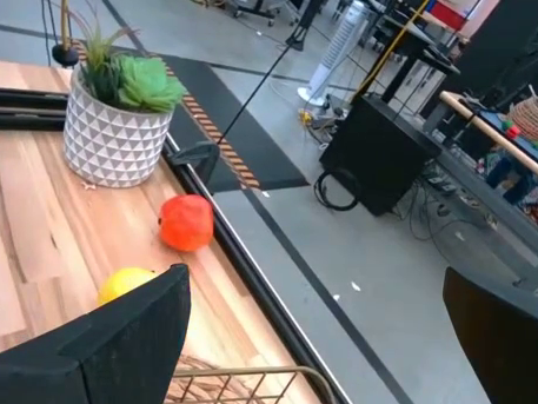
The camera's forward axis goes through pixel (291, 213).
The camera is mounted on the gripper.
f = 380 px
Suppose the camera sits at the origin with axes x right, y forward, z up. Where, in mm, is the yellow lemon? (-157, 380, -63)
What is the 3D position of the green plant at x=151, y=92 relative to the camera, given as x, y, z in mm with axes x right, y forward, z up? (-172, 481, 153)
